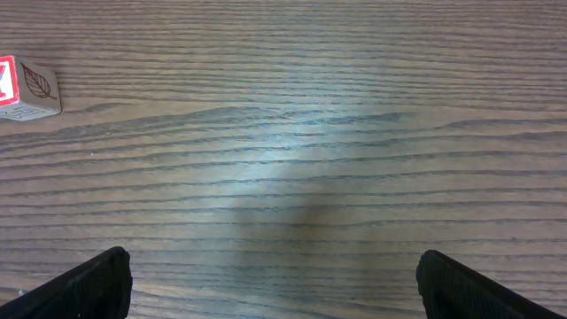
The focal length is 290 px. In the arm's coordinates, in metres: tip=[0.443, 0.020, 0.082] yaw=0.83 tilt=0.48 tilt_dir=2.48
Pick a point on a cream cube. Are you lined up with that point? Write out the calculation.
Cream cube: pixel (30, 98)
Where the gripper would land: (287, 220)
Offset right in the picture ≈ -0.158 m
Offset up in the picture ≈ 0.075 m
Picture right, in the arm's axes = (cos(yaw), sin(yaw)) = (cos(0.83), sin(0.83)) = (0.675, 0.738)
Picture up, in the arm's axes = (-sin(yaw), cos(yaw)) = (-0.738, 0.675)
Move = offset right × picture right + offset up × picture up = -0.158 × (0.675, 0.738) + 0.075 × (-0.738, 0.675) = (-0.162, -0.066) m
New position = tip + move = (0.443, 0.020) + (-0.162, -0.066) = (0.281, -0.046) m
Length of the move = √((-0.162)² + (-0.066)²) = 0.175 m
Lined up (within 0.02 m)? 0.175 ≥ 0.02, so no
